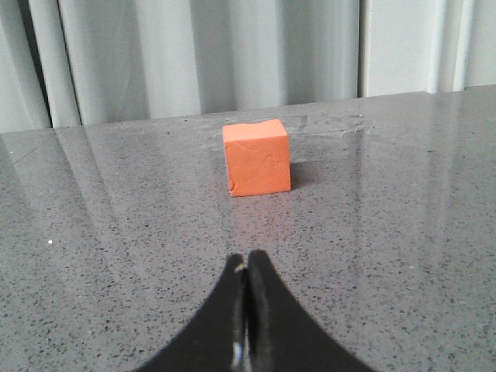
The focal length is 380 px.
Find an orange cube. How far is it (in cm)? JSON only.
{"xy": [256, 147], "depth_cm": 35.2}
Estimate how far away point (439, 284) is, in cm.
23.0
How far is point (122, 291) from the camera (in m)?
0.259
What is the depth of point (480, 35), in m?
0.633
